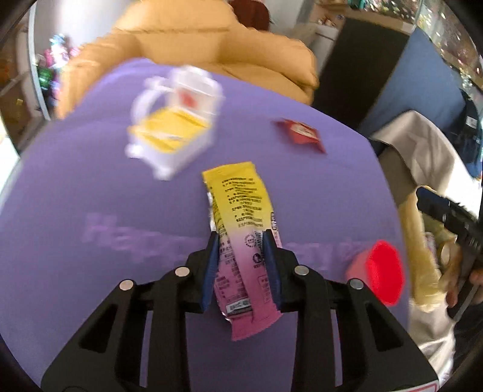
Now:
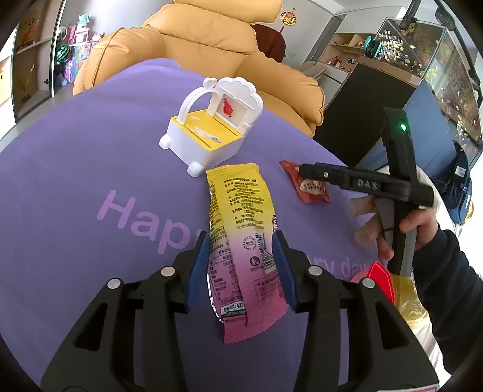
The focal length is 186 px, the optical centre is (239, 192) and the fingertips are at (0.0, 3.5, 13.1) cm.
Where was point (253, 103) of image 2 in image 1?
[209, 90]
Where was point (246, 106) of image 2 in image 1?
[203, 94]
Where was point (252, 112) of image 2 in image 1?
[211, 99]
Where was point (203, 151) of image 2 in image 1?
[166, 154]
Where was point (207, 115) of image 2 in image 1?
[170, 113]
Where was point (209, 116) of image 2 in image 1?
[172, 114]
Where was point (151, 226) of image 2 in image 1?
[132, 239]
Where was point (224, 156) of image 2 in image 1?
[194, 152]
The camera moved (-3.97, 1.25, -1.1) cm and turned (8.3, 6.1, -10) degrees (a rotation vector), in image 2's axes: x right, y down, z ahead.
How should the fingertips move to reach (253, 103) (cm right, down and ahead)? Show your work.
In image 1: (209, 90)
Lens distortion: large, but it mostly cancels out here
With the camera's turn undone = (209, 90) rotated by (-8.3, -6.1, 10) degrees = (206, 116)
Disparity in x = 206 - 253 = -47 px
Pixels from centre = 206 - 239 = -33 px
Depth = (focal length * move right - pixels from centre * move ahead) / disparity = (186 * (-3.97) - (-33) * (-1.1)) / (-47) = (-738.42 - 36.3) / (-47) = -774.72 / (-47) = 16.5 cm
Right of the camera ≈ 1.4 cm
Down from the camera ≈ -8.6 cm
From the fingertips = (right, down, depth) - fingertips = (1.4, -8.6, 16.5) - (0.0, 3.5, 13.1) = (1.4, -12.1, 3.4) cm
Between the fingers? no
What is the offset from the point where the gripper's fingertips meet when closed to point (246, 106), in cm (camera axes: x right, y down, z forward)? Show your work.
In image 1: (203, 94)
Lens distortion: large, but it mostly cancels out here
With the camera's turn undone = (203, 94) rotated by (-8.3, -6.1, 10) degrees = (200, 118)
Disparity in x = 200 - 246 = -46 px
Pixels from centre = 200 - 239 = -39 px
Depth = (focal length * move right - pixels from centre * move ahead) / disparity = (186 * (-3.97) - (-39) * (-1.1)) / (-46) = (-738.42 - 42.9) / (-46) = -781.32 / (-46) = 17.0 cm
Right of the camera ≈ 0.6 cm
Down from the camera ≈ -8.5 cm
From the fingertips = (right, down, depth) - fingertips = (0.6, -8.5, 17.0) - (0.0, 3.5, 13.1) = (0.6, -12.0, 3.9) cm
Between the fingers? no
